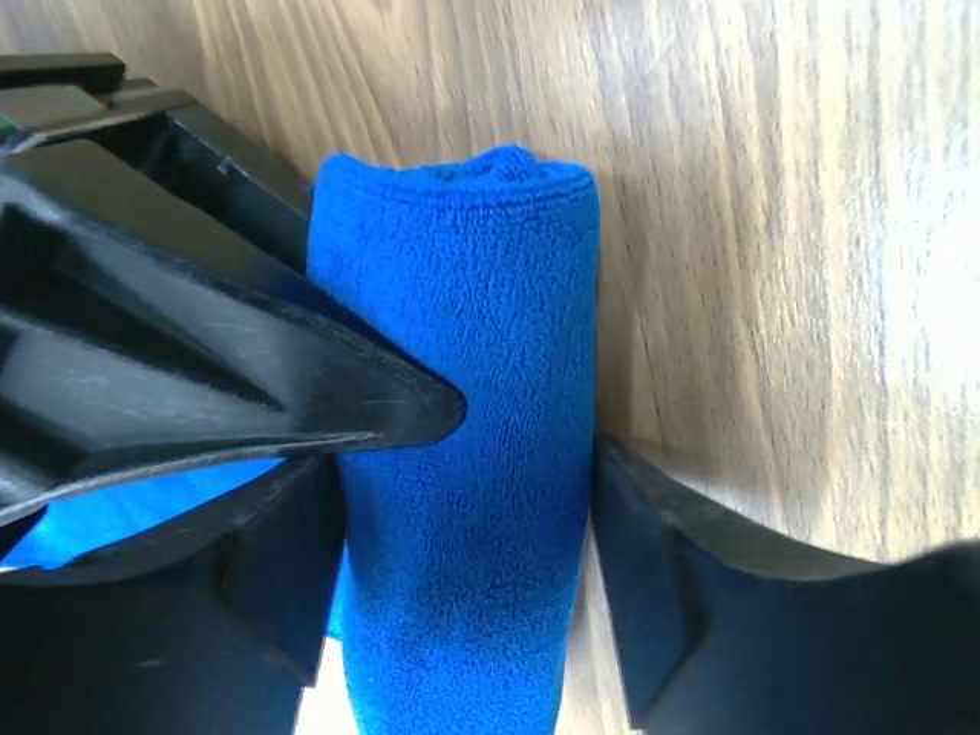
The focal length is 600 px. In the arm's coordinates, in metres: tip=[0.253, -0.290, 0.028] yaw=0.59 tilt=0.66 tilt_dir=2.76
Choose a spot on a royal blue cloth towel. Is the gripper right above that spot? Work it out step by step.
Royal blue cloth towel: pixel (475, 308)
Where the gripper would land: (470, 441)
Error right in the picture ≈ 0.015 m
Error up in the picture ≈ 0.043 m
Picture right, in the arm's axes = (cos(yaw), sin(yaw)) = (cos(0.59), sin(0.59)) = (0.831, 0.556)
Picture up, in the arm's axes = (-sin(yaw), cos(yaw)) = (-0.556, 0.831)
Move = error right · picture right + error up · picture up = 0.015 · (0.831, 0.556) + 0.043 · (-0.556, 0.831) = (-0.011, 0.044) m
New position = tip + move = (0.253, -0.290) + (-0.011, 0.044) = (0.242, -0.246) m
Length of the move = √((-0.011)² + 0.044²) = 0.045 m
Lined up (within 0.02 m)? 0.045 ≥ 0.02, so no
